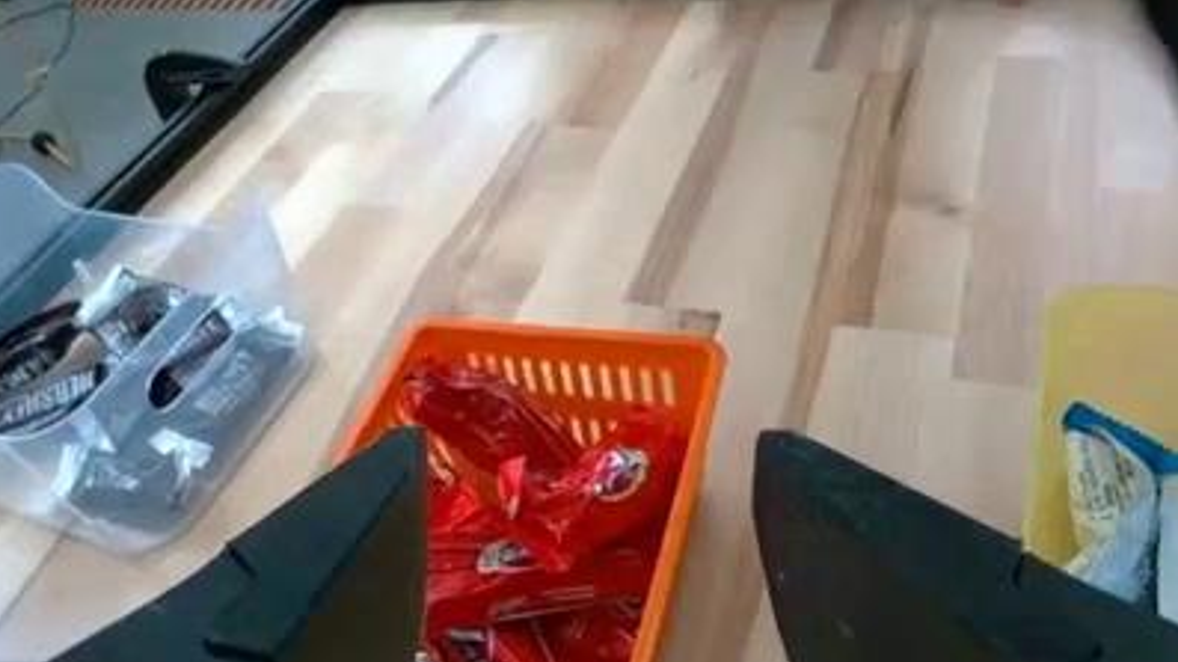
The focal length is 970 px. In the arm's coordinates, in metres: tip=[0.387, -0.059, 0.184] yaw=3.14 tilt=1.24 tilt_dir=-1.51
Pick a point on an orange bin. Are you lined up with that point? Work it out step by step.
Orange bin: pixel (594, 372)
Where the gripper would land, going straight down: below the picture
Gap right in the picture ≈ -0.008 m
Gap up in the picture ≈ 0.163 m
Picture right, in the arm's axes = (cos(yaw), sin(yaw)) = (cos(3.14), sin(3.14)) = (-1.000, 0.002)
Picture up, in the arm's axes = (-sin(yaw), cos(yaw)) = (-0.002, -1.000)
Move = gap right × picture right + gap up × picture up = -0.008 × (-1.000, 0.002) + 0.163 × (-0.002, -1.000) = (0.008, -0.163) m
New position = tip + move = (0.387, -0.059) + (0.008, -0.163) = (0.395, -0.222) m
Length of the move = √(0.008² + (-0.163)²) = 0.163 m
Lined up (within 0.02 m)? 0.163 ≥ 0.02, so no
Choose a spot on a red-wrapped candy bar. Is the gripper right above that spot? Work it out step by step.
Red-wrapped candy bar: pixel (574, 512)
Where the gripper would land, going straight down: below the picture
Gap right in the picture ≈ -0.017 m
Gap up in the picture ≈ 0.095 m
Picture right, in the arm's axes = (cos(yaw), sin(yaw)) = (cos(3.14), sin(3.14)) = (-1.000, 0.002)
Picture up, in the arm's axes = (-sin(yaw), cos(yaw)) = (-0.002, -1.000)
Move = gap right × picture right + gap up × picture up = -0.017 × (-1.000, 0.002) + 0.095 × (-0.002, -1.000) = (0.017, -0.095) m
New position = tip + move = (0.387, -0.059) + (0.017, -0.095) = (0.404, -0.154) m
Length of the move = √(0.017² + (-0.095)²) = 0.097 m
Lined up (within 0.02 m)? 0.097 ≥ 0.02, so no
